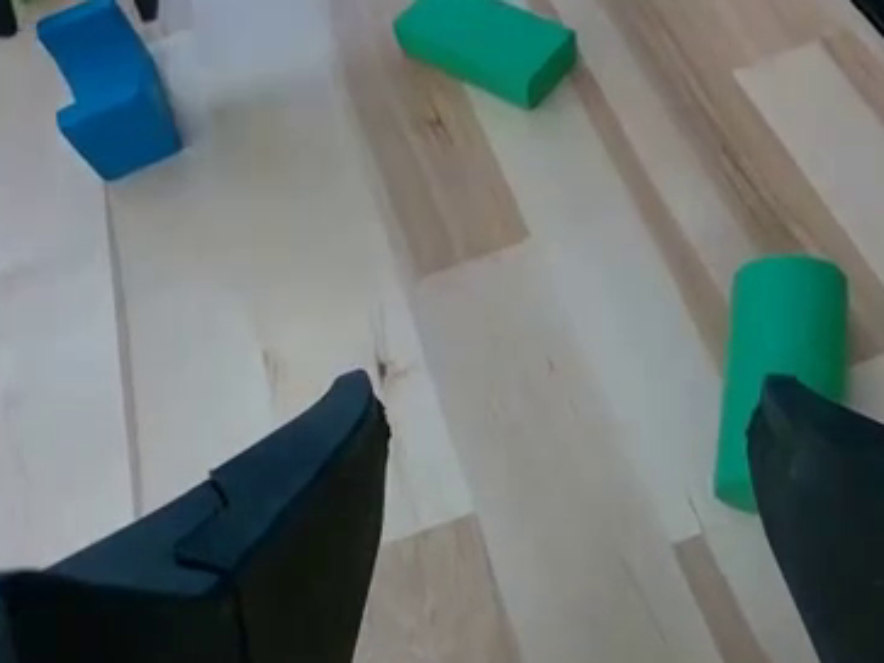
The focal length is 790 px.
Q1. Supposing the image were spun a quarter turn four times, would the green rectangular block at column 502, row 49 lie to the right or left of the blue block at column 120, row 125?
A1. right

Q2. Suppose this photo were printed on window glass so it reads correctly from indoors. Seen from outdoors, is the green rectangular block at column 502, row 49 to the left or right of the blue block at column 120, row 125?
A2. left

